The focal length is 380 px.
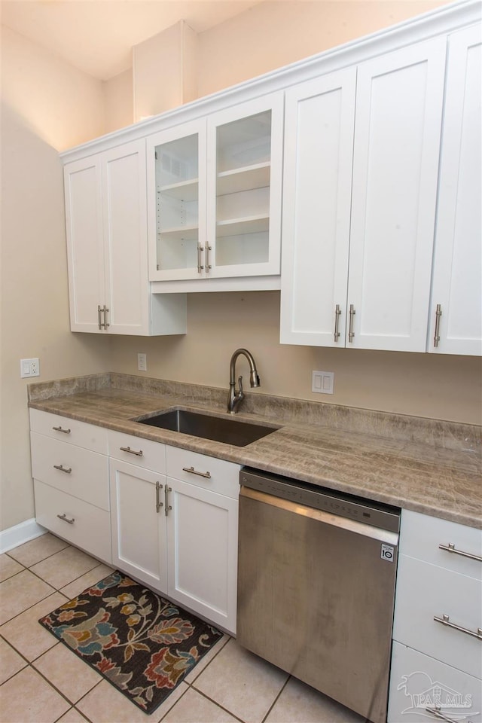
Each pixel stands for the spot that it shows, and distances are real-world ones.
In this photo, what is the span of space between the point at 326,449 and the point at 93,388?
1.88 metres

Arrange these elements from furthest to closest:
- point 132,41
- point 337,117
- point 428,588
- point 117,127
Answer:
1. point 117,127
2. point 132,41
3. point 337,117
4. point 428,588

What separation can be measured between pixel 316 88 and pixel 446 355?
3.95ft

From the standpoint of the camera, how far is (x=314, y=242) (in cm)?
155

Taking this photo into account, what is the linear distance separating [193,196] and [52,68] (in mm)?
1348

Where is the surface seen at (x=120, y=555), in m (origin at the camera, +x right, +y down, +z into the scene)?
(-0.64, 1.03, 1.99)

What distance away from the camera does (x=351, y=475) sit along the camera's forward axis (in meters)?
1.28

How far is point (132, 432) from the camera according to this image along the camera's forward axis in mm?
1824

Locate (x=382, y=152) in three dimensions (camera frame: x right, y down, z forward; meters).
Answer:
(0.52, -0.76, 1.37)

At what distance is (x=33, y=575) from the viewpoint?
6.82ft

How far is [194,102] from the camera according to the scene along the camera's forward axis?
178 cm

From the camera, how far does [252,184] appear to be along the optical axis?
1885 mm

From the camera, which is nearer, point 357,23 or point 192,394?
point 357,23

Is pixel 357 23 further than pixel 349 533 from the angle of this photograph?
Yes

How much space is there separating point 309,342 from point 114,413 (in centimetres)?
116

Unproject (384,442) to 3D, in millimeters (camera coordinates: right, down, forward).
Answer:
(630, 356, 1649)

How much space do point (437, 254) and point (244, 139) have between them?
1116 millimetres

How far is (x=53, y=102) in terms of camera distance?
2.37m

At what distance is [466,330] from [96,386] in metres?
2.38

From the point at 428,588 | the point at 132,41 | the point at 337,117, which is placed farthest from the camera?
the point at 132,41

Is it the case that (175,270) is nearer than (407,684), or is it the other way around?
(407,684)

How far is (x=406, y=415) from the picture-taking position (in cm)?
168

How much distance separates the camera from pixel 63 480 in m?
2.24
